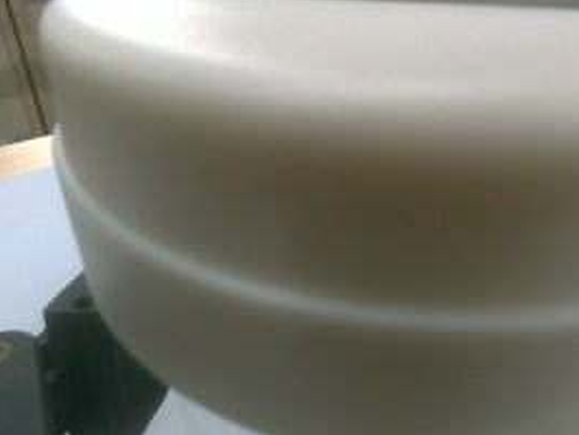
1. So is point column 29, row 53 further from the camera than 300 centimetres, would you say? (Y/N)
N.
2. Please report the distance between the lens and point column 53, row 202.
Approx. 29.4 centimetres.
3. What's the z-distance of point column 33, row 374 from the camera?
Approx. 6.3 centimetres.
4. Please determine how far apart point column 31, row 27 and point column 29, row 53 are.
Approx. 6.7 centimetres.
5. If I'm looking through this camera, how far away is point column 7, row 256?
Approx. 25.2 centimetres.
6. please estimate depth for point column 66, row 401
Approx. 7.6 centimetres.
